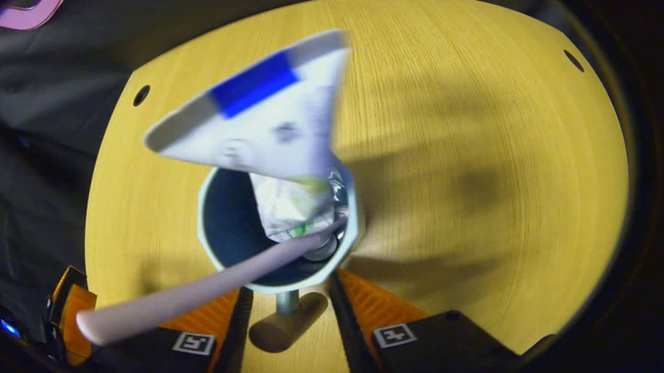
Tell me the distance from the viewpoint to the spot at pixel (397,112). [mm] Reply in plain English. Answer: The picture puts the spot at pixel (397,112) at a depth of 217 millimetres.
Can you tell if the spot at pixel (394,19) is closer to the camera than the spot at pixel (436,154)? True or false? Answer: False
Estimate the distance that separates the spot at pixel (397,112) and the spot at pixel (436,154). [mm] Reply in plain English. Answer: Taking depth into account, the spot at pixel (397,112) and the spot at pixel (436,154) are 61 millimetres apart.
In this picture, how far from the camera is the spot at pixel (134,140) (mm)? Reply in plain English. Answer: The spot at pixel (134,140) sits 263 millimetres from the camera.
